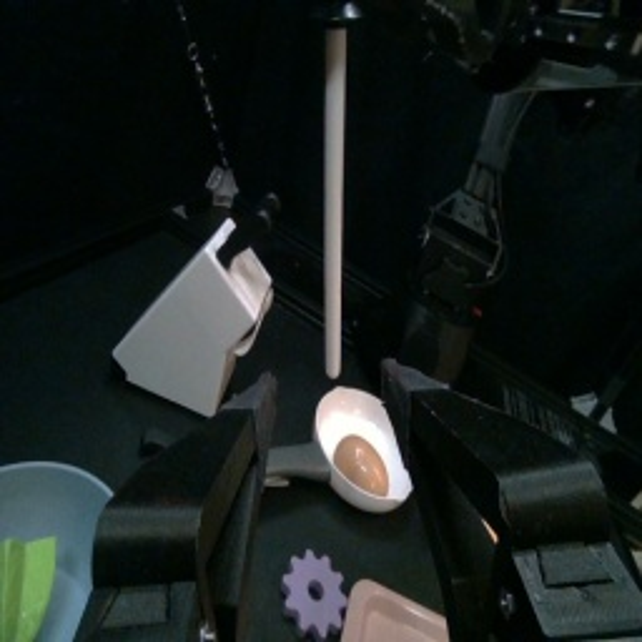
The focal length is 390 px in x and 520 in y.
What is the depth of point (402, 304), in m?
0.603
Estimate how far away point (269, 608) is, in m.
0.311
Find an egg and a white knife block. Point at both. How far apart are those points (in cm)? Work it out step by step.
Egg: at (357, 452), depth ~ 41.1 cm
White knife block: at (194, 314), depth ~ 38.2 cm
Gap in the image plane ~ 19.4 cm
Depth gap = 41.1 - 38.2 = 2.9 cm
Total distance = sqrt(gap in the image plane**2 + depth gap**2) = sqrt(19.4**2 + 2.9**2) = 19.6 cm
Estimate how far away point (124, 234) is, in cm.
57.2
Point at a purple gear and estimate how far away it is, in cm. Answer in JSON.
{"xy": [314, 593], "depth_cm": 33.0}
